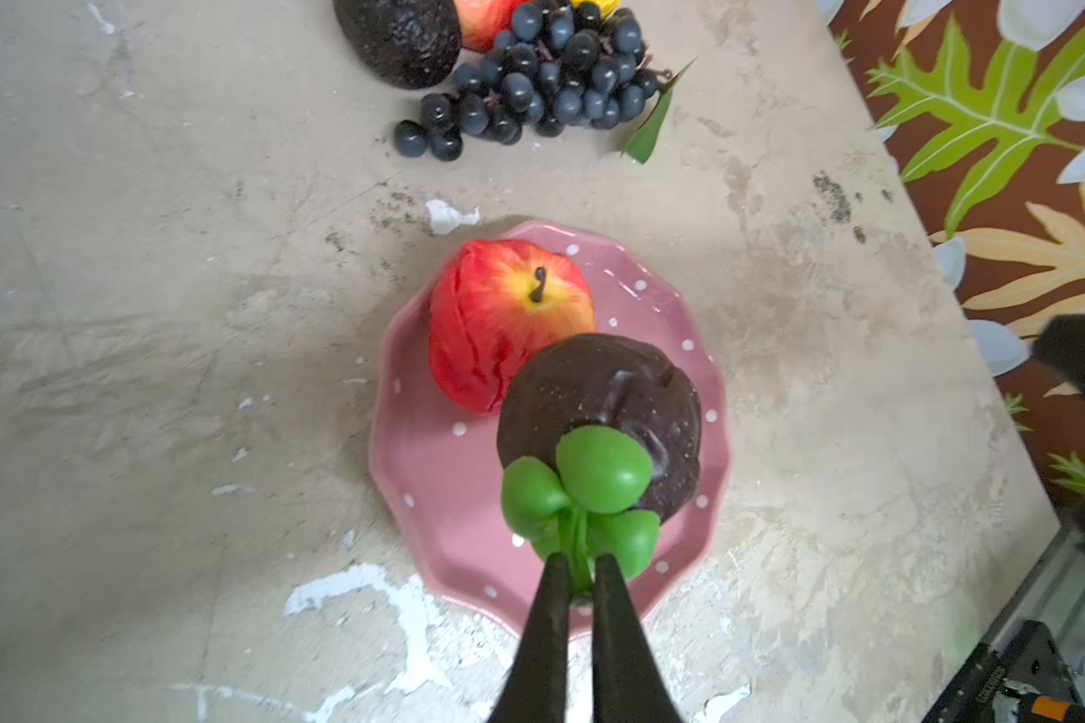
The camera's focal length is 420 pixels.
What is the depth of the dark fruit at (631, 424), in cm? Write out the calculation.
True span: about 5.6 cm
Edges: (511, 382), (702, 449)
Span in the image = sqrt((702 - 511)^2 + (449 - 382)^2) = 202 px
Distance = focal length * true span / span in the image = 420 * 5.6 / 202 = 11.6 cm
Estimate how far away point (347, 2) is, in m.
0.210
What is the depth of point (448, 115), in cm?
22.6
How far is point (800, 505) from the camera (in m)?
0.294
